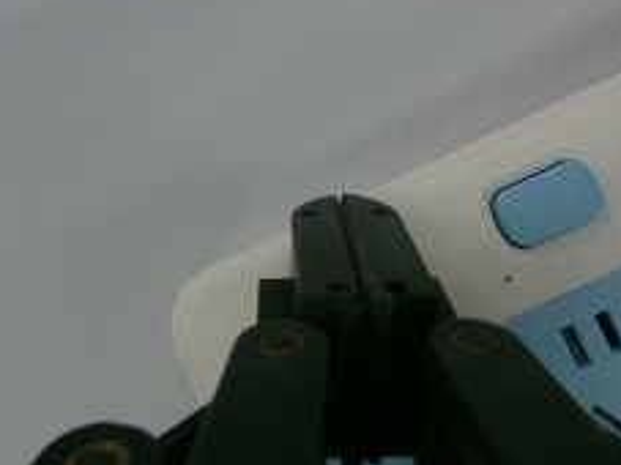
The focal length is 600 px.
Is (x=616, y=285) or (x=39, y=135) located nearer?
(x=616, y=285)

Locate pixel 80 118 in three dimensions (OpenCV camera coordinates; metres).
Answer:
(-0.059, -0.029, 0.149)

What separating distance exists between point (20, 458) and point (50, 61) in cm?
10.2

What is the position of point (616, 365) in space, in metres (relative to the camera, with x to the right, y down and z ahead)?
(0.054, 0.023, 0.107)

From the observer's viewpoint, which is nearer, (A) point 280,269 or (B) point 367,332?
(B) point 367,332

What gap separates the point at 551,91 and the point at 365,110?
0.142 ft

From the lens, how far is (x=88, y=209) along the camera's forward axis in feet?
0.49

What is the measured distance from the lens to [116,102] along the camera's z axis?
0.486ft

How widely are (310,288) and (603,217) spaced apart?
0.197 feet

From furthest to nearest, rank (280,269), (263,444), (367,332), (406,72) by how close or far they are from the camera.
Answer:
(406,72) > (280,269) > (367,332) > (263,444)

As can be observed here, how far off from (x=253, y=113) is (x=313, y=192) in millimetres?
25

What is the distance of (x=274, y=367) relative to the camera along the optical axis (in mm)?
67

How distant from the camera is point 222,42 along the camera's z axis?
145 mm

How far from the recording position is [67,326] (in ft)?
0.49

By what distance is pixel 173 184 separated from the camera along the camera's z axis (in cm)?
14.7

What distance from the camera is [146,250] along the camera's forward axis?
0.15m

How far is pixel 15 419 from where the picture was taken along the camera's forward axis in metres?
0.15

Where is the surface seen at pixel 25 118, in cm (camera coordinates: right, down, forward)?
(-7.4, -3.0, 15.1)

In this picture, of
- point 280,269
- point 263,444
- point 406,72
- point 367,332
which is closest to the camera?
point 263,444

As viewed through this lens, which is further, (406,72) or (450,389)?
(406,72)

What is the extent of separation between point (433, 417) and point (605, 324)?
49mm

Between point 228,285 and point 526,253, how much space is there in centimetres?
5.6

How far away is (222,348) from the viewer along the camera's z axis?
115mm
